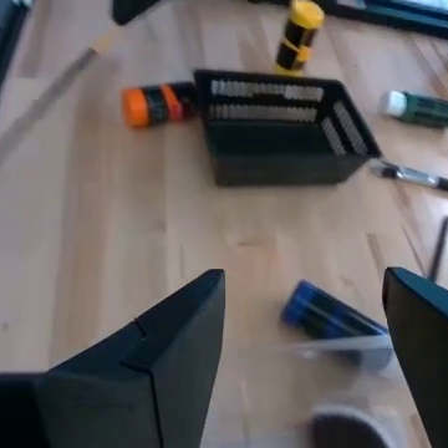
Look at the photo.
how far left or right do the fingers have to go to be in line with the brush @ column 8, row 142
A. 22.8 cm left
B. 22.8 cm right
A
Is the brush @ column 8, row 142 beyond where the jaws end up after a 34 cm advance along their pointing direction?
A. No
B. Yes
A
